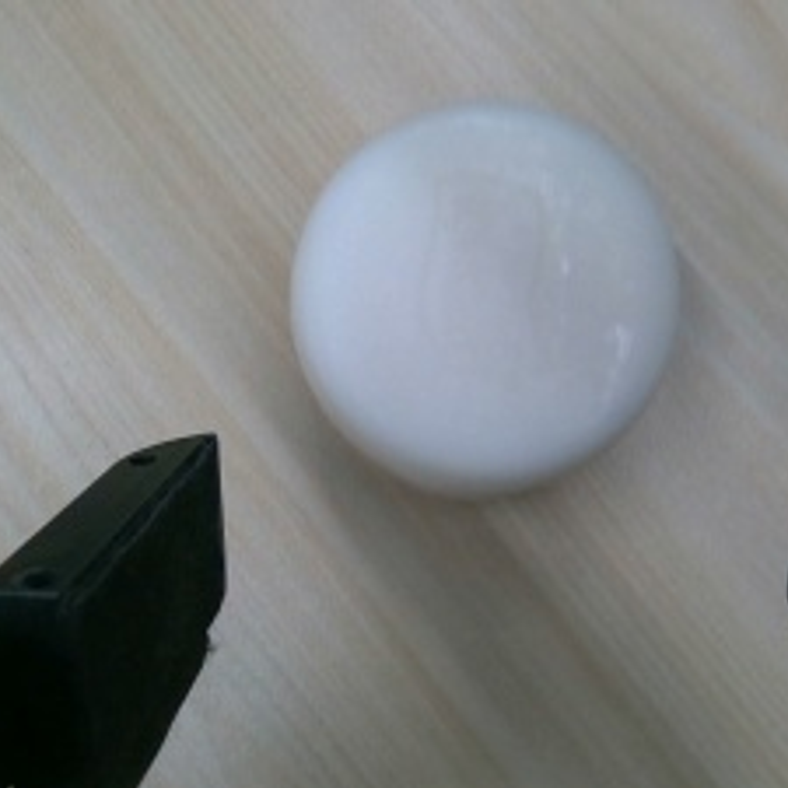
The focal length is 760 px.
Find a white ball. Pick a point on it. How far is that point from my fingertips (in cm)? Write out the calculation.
Where the fingertips would meet: at (492, 478), depth: about 11.2 cm
White ball: at (488, 285), depth: about 11.9 cm
Ahead = object depth - fingertip depth = 11.9 - 11.2 = 0.7 cm
Right of the fingertips: about 0.0 cm
Down from the fingertips: about -3.0 cm
Distance = sqrt(ahead^2 + right^2 + down^2) = sqrt(0.7^2 + 0.0^2 + (-3.0)^2) = 3.1 cm
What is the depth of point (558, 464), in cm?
12.0
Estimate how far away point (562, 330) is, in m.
0.118
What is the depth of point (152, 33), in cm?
15.5
